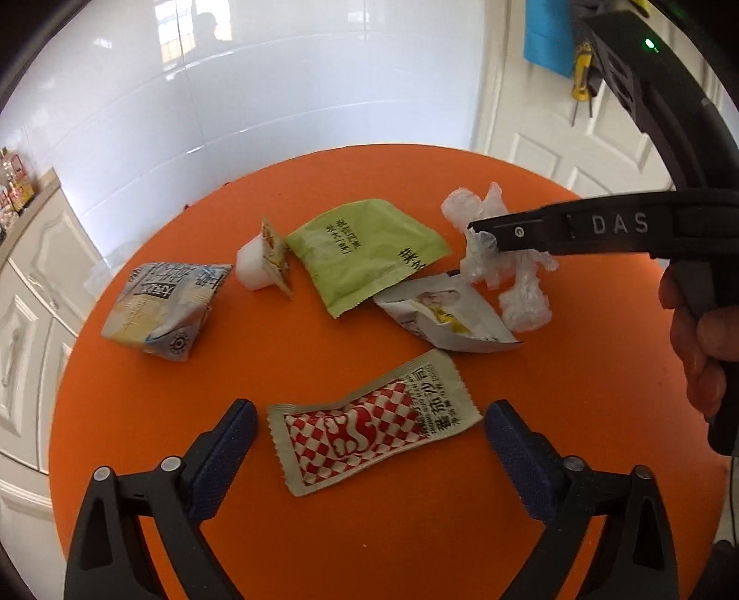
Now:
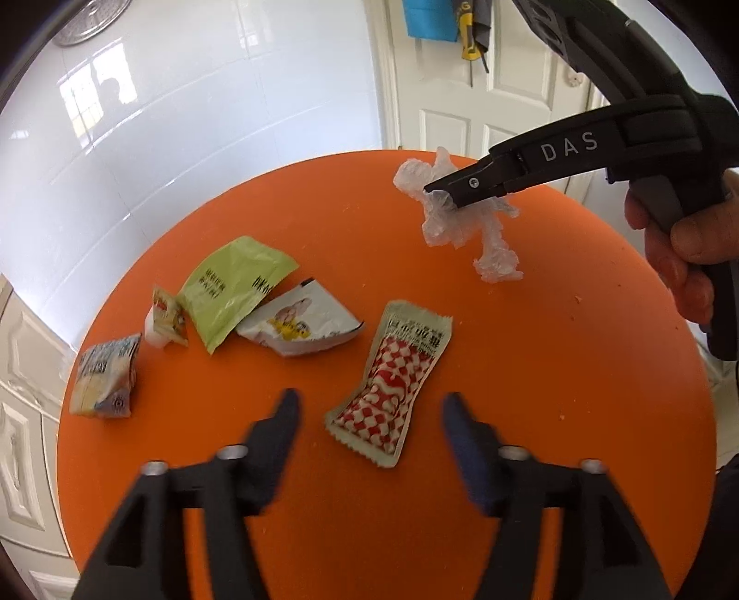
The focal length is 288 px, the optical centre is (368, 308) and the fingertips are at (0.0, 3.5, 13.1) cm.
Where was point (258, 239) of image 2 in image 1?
[400, 208]
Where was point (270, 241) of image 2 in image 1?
[413, 214]
